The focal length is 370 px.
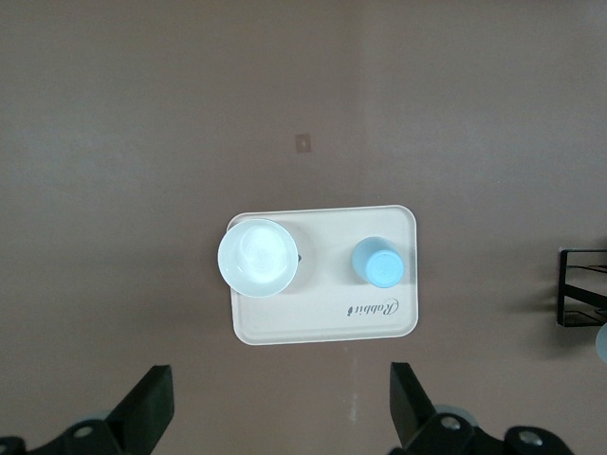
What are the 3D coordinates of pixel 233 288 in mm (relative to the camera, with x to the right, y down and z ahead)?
(-110, 86, 556)

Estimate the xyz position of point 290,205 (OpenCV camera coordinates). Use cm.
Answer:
(-2.5, -4.3, 59.3)

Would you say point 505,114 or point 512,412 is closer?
point 505,114

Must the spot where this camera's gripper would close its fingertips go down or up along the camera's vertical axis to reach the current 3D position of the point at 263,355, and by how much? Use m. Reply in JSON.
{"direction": "down", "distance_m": 0.147}

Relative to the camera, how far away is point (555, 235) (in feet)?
1.99

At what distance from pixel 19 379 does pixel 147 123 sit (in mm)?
479

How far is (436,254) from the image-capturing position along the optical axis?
60.6 cm

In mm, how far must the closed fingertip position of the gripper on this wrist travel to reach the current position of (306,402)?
516

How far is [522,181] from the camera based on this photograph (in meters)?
0.60

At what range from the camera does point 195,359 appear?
2.016ft

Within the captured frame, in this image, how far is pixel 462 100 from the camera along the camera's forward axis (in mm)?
582

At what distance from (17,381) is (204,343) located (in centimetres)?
32.1

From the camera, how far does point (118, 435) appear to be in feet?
0.36

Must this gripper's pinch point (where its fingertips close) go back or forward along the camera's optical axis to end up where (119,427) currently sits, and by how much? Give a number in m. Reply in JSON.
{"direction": "back", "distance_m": 0.052}

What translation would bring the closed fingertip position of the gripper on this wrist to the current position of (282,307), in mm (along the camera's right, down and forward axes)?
(-30, 63, 444)

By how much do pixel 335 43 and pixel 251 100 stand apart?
15.8cm

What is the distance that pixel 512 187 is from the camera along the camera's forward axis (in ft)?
1.96

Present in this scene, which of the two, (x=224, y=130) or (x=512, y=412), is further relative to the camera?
(x=512, y=412)

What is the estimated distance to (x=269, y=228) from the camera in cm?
56.7

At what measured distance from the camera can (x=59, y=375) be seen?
0.61m

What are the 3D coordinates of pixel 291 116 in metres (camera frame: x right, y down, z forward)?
(-0.023, -0.182, 0.580)

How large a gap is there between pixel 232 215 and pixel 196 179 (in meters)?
0.08

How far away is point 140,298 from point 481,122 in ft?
2.04

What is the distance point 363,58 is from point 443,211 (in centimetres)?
27.6

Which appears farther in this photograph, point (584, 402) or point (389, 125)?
point (584, 402)
